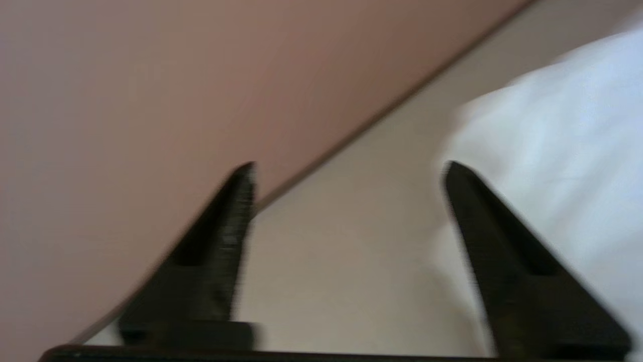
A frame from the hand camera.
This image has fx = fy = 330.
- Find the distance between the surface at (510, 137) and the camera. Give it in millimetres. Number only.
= 411
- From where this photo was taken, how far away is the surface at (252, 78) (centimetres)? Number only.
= 88.1
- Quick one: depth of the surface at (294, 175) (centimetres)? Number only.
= 117.0
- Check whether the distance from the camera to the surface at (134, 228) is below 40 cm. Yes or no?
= No.
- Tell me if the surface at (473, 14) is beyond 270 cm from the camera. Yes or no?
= No.
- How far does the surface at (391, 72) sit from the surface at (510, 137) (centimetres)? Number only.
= 79.7
